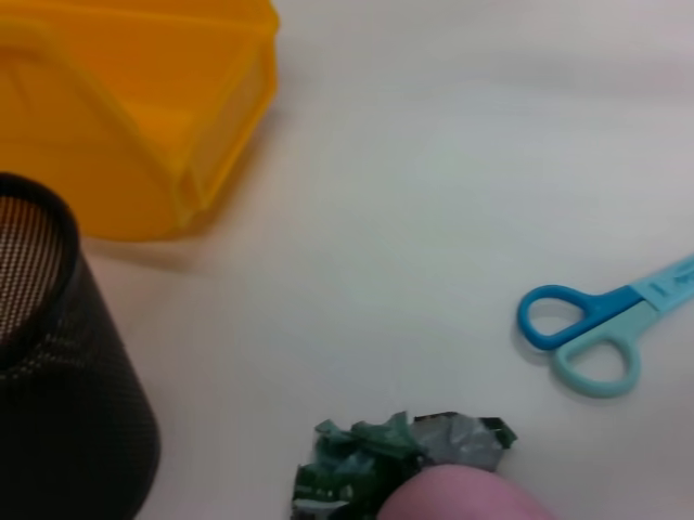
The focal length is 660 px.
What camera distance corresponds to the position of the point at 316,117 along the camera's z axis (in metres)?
0.397

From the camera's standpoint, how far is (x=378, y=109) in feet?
1.315

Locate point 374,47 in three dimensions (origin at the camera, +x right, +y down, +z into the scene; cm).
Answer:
(2.4, -14.9, 45.6)

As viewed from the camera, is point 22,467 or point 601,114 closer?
point 22,467

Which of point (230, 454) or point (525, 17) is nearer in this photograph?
point (230, 454)

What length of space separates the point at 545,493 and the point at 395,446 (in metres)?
0.055

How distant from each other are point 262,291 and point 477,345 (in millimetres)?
97

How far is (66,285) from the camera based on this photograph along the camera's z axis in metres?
0.166

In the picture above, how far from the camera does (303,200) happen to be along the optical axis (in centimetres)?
34.2

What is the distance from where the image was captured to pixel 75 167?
0.283 meters

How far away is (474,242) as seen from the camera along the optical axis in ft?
1.039

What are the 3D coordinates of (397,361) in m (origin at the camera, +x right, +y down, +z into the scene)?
(0.023, 0.040, 0.269)

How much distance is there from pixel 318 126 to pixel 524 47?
0.531ft

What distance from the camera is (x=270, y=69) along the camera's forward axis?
0.356 m

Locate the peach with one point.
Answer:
(466, 497)

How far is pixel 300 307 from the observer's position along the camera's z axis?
0.291m

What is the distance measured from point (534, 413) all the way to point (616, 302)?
64 millimetres

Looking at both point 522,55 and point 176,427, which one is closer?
point 176,427
